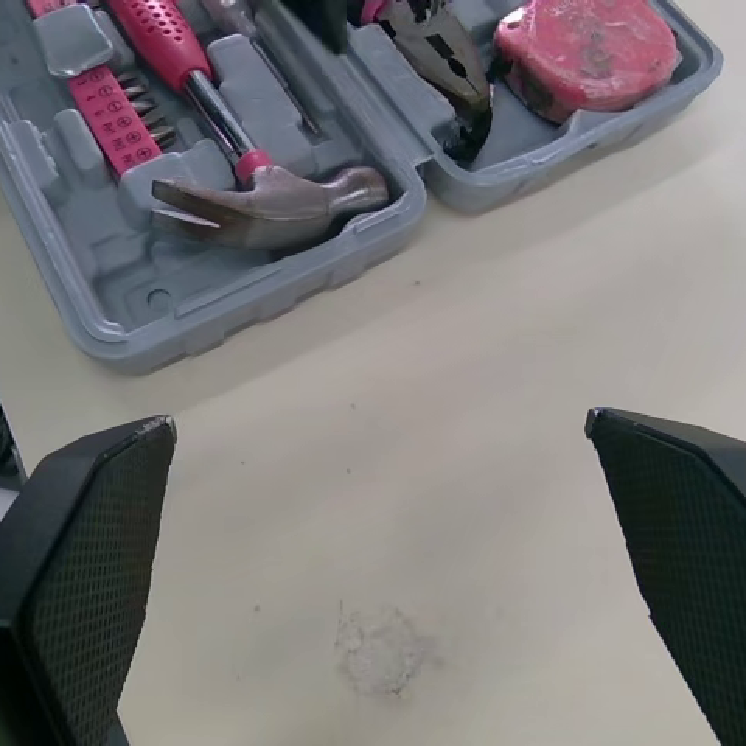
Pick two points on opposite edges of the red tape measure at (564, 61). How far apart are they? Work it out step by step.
Actual size ≈ 6.3 cm
Edge pixels: (498, 61), (679, 61)
Size in pixels = 679 - 498 = 181 px
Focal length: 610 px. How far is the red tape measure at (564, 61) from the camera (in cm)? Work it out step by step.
Depth = focal length · actual size / size in pixels = 610 · 6.3 / 181 = 21.2 cm
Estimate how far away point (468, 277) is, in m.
0.211
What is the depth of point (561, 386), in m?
0.196
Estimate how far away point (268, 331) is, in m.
0.201
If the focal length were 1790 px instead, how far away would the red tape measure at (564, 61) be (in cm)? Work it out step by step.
Depth = focal length · actual size / size in pixels = 1790 · 6.3 / 181 = 62.3 cm
